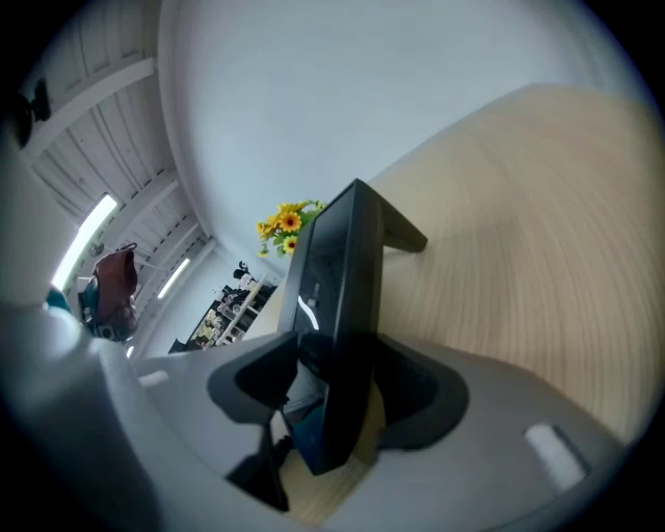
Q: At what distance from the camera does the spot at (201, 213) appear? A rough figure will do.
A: About 248 centimeters
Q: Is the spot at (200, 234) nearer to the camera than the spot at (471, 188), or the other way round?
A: The spot at (471, 188)
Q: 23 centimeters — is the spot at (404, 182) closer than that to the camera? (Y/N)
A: N
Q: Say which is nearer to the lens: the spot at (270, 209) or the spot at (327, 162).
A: The spot at (327, 162)
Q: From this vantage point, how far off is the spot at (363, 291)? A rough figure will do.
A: About 9 centimeters
